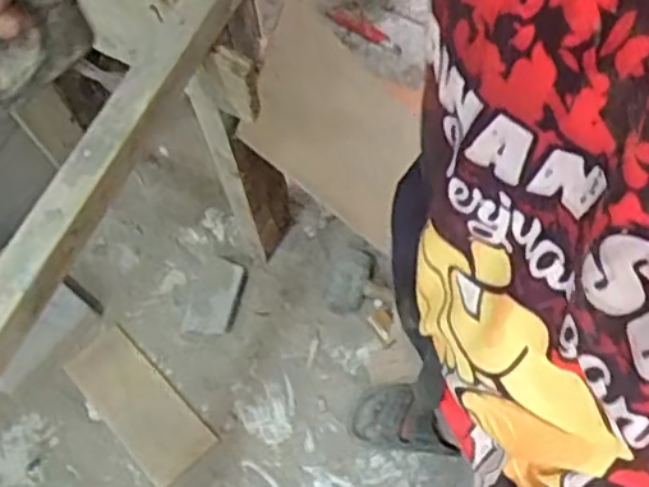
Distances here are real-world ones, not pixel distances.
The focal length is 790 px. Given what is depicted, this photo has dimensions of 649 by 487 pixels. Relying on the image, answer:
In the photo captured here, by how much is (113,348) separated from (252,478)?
0.33 meters

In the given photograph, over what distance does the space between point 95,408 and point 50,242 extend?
76.5 cm

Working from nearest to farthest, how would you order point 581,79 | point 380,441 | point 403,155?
1. point 581,79
2. point 403,155
3. point 380,441

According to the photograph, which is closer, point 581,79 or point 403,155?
point 581,79

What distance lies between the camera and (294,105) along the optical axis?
1.02 meters

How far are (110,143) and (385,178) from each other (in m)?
0.56

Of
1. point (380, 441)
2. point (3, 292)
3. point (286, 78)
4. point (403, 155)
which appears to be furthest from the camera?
point (380, 441)

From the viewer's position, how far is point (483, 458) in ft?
1.98

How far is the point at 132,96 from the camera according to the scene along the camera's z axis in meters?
0.68

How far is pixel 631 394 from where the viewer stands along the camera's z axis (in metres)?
0.27

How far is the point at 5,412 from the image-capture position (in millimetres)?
1332

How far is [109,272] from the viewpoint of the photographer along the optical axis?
1.43 meters

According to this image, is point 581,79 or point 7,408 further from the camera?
point 7,408

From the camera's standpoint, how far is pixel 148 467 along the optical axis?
4.264ft

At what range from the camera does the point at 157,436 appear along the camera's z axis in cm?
131.4

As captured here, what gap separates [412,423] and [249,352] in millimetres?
312

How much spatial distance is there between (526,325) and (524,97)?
0.12 meters

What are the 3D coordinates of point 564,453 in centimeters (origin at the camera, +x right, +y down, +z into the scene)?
(13.3, 11.7, 43.1)

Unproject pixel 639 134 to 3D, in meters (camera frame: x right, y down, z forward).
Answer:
(0.092, -0.032, 0.227)

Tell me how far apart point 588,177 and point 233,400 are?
1128mm

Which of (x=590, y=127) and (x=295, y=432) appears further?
(x=295, y=432)

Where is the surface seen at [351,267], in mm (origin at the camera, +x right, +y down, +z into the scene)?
(48, 42, 1367)

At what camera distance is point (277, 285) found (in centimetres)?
140.6
